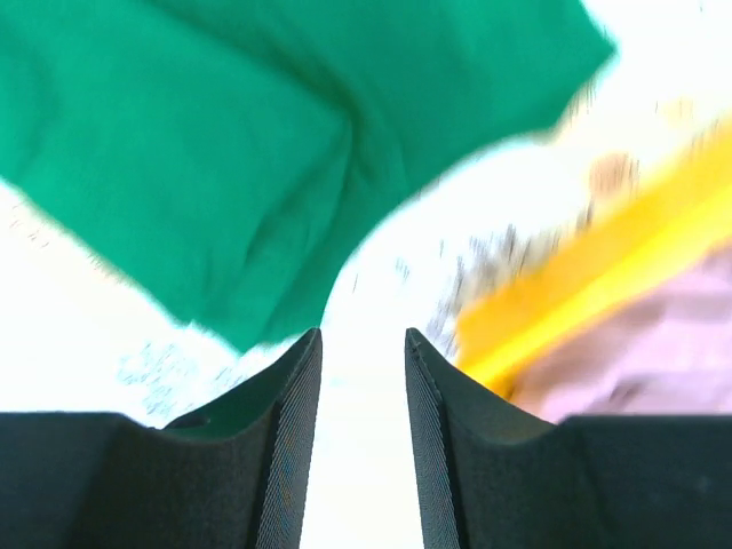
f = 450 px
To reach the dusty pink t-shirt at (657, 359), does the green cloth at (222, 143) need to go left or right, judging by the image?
right
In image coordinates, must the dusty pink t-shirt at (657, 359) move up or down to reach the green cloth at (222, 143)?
up
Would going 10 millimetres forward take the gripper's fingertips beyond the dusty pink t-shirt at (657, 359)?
no
